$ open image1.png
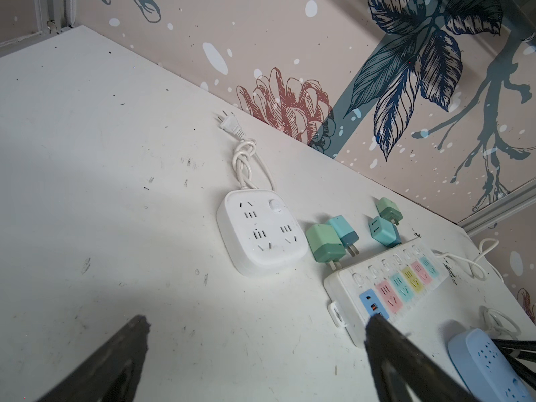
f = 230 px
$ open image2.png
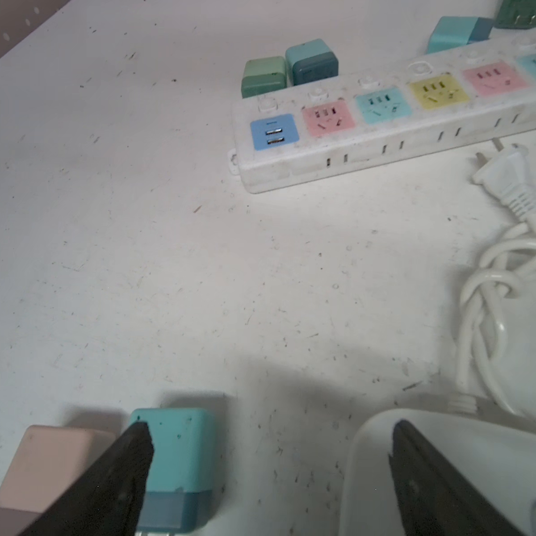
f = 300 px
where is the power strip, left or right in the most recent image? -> right
